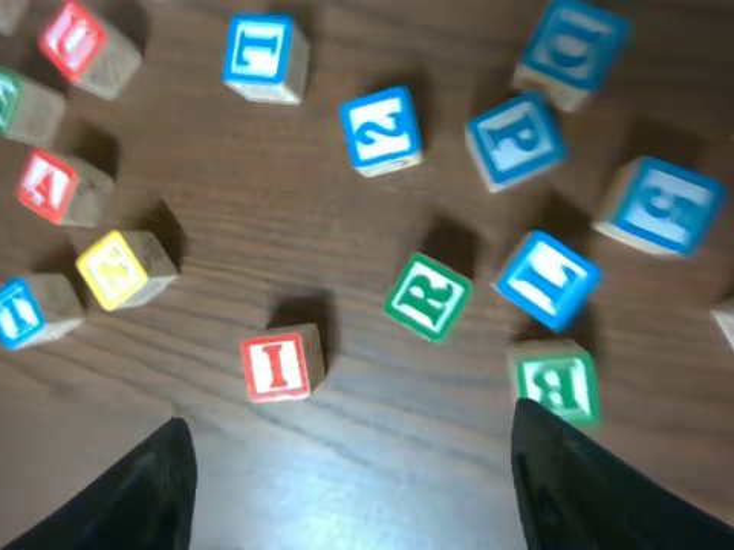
What's the camera depth reading for the spot at pixel (123, 29)? Roughly is fine.
=> I'd say 0.26 metres.
Let me know the depth of the spot at pixel (69, 158). Roughly is fine.
=> Approximately 0.25 metres.
What's the range from the camera to the spot at pixel (643, 468)? Roughly is fine.
=> Around 0.23 metres.
How much farther from the viewer is the spot at pixel (71, 365) than the spot at pixel (601, 414)? Roughly is fine.
=> About 0.05 metres.
depth of the spot at pixel (583, 118)
Roughly is fine.
=> I'd say 0.23 metres.
Are the camera and the spot at pixel (201, 378) separated by more than 0.4 metres?
=> No
what is distance between the spot at pixel (583, 118) and the spot at pixel (71, 365)
Roughly is fine.
=> About 0.30 metres apart.
So how far is the spot at pixel (69, 158) from the spot at pixel (601, 414)? Roughly is fine.
=> It's about 0.29 metres.
